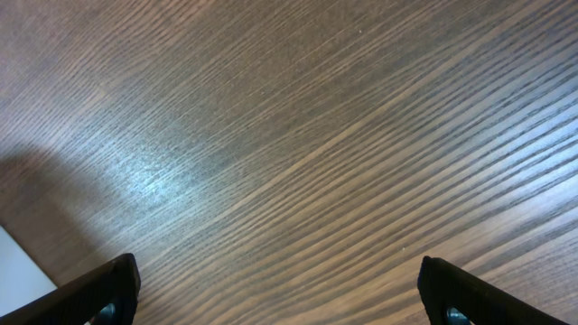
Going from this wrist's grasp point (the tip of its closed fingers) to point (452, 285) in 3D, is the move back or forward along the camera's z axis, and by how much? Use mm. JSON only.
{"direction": "back", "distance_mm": 17}

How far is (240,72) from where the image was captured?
0.202 m

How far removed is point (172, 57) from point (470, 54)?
19.7 centimetres

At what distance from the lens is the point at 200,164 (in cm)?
22.1

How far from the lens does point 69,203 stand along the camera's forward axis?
0.809ft

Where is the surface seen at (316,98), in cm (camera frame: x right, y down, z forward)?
(2.0, -4.3, 19.8)

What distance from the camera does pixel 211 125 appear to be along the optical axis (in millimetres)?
213

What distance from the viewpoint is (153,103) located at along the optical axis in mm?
216

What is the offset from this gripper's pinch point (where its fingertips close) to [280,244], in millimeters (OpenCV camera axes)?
(-4, 29, 132)

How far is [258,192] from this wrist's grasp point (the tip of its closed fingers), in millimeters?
127

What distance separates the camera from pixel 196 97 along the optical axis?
21.0cm

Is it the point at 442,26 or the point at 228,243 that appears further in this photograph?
the point at 228,243

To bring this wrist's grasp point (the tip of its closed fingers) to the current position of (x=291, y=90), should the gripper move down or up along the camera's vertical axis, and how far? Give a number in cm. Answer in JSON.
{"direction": "up", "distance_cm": 8.3}

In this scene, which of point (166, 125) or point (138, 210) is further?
point (138, 210)

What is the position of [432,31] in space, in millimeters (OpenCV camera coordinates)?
(90, -81, 179)

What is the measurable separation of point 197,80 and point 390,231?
176 mm

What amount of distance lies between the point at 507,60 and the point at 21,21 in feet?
1.105

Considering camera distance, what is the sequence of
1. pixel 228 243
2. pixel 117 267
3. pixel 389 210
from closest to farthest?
1. pixel 117 267
2. pixel 389 210
3. pixel 228 243

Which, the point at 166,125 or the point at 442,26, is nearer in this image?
the point at 442,26

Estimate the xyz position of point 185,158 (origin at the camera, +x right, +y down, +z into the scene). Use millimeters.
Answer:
(-76, -2, 222)

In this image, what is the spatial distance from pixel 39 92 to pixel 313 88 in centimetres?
21.4

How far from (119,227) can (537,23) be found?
0.327m

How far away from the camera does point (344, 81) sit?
193 millimetres

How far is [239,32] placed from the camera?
0.196 meters

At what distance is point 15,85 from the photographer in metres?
0.229

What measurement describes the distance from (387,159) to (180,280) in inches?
7.69

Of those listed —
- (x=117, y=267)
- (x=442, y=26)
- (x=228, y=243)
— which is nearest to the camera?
(x=117, y=267)
